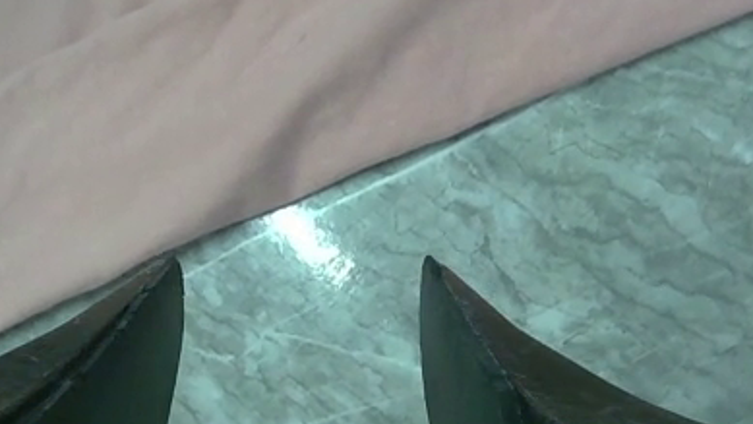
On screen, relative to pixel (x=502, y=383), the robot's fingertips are higher.
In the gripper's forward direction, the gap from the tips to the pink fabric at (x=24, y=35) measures 7.7 in.
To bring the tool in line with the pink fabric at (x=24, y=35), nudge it left.
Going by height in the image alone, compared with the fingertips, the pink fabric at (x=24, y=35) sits higher.
